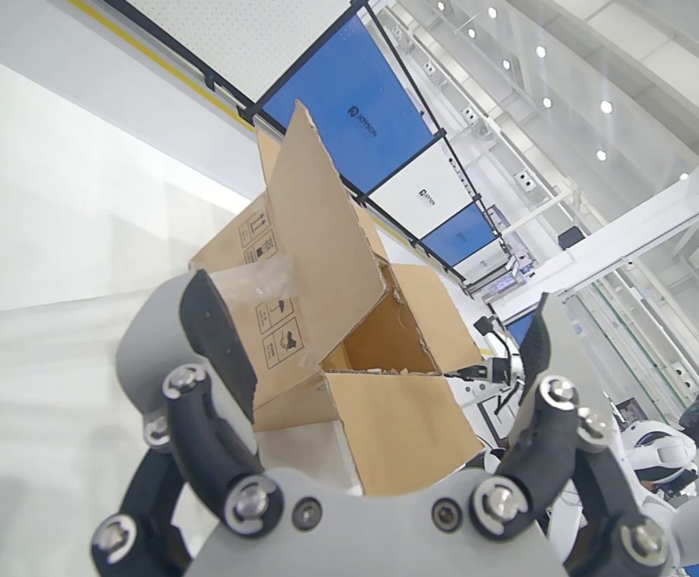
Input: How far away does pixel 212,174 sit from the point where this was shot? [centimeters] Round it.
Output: About 178 centimeters
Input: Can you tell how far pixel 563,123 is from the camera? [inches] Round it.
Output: About 247 inches
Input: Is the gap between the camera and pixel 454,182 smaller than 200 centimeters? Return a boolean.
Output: False
